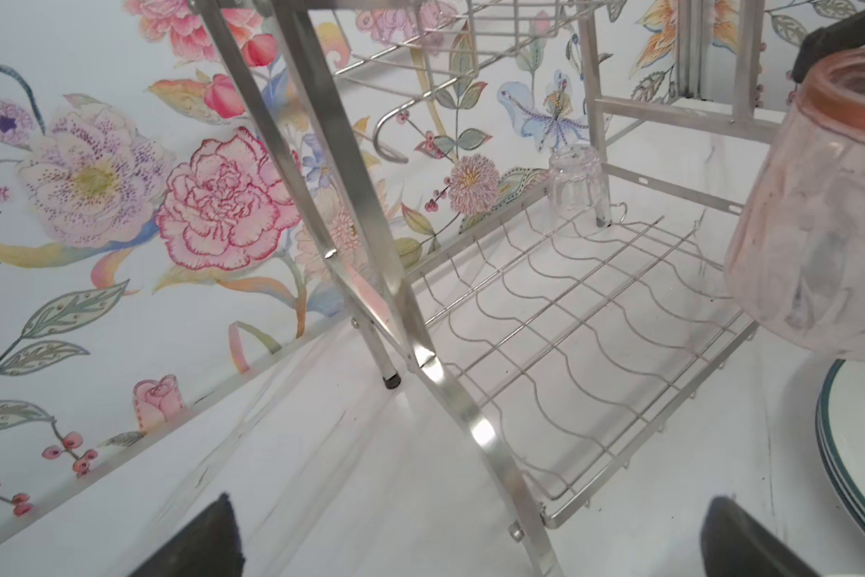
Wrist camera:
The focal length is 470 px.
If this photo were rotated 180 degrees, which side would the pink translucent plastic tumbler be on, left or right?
left
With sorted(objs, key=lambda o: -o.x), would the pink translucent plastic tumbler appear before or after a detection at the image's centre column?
before
